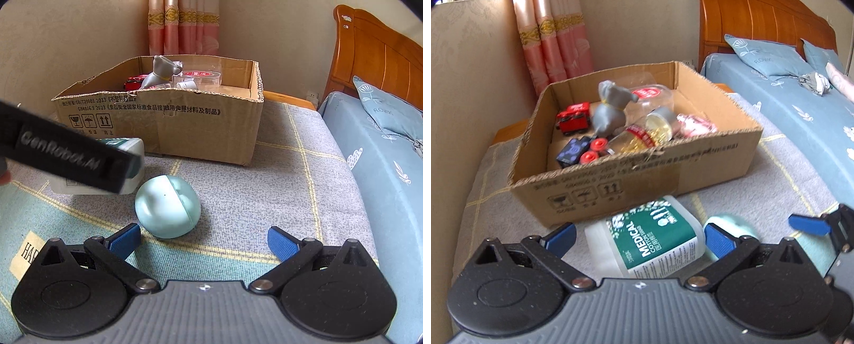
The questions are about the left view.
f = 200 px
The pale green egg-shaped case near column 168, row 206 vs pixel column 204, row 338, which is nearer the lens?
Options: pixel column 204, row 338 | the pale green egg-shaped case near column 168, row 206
pixel column 204, row 338

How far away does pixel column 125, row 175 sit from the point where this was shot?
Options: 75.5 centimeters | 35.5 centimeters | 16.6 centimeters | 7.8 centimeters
7.8 centimeters

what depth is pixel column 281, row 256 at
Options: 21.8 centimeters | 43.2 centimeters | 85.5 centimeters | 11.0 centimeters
11.0 centimeters

